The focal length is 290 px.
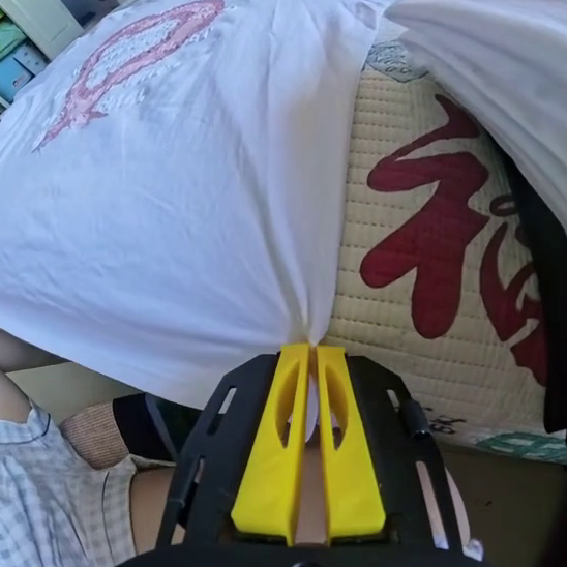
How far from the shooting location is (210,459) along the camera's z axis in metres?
0.065

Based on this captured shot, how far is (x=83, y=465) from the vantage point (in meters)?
0.320

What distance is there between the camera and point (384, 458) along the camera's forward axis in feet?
0.202

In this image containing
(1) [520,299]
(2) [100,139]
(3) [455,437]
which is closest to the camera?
(1) [520,299]

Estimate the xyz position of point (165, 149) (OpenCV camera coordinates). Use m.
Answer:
(-0.090, -0.105, 0.208)

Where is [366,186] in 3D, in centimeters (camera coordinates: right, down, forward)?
(4.6, -5.7, 16.2)

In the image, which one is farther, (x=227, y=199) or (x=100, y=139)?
(x=100, y=139)

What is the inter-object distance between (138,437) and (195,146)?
0.379 m

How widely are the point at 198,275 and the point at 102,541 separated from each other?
0.259 meters

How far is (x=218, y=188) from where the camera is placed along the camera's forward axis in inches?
7.23

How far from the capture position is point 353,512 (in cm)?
4.9

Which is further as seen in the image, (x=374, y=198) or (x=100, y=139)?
(x=100, y=139)

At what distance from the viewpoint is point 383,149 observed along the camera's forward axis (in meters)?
0.170

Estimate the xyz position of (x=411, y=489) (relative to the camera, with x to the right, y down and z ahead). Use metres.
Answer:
(0.030, 0.047, 0.052)

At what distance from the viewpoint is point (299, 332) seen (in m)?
0.155

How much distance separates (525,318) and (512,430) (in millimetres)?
86

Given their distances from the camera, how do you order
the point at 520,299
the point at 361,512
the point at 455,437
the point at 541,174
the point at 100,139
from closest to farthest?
the point at 361,512, the point at 541,174, the point at 520,299, the point at 455,437, the point at 100,139

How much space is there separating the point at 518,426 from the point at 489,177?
16.6 centimetres

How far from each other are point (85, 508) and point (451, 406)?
0.355 m

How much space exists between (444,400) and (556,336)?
0.077 m

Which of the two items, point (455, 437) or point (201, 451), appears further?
point (455, 437)

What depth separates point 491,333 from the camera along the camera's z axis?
132mm

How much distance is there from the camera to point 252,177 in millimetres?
179
